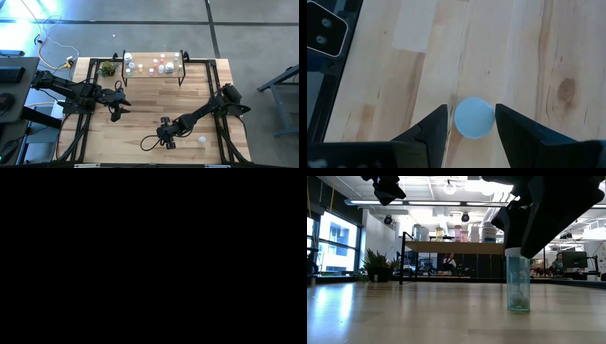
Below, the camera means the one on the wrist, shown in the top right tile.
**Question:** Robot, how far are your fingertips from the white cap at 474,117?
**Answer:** About 10 millimetres straight-line.

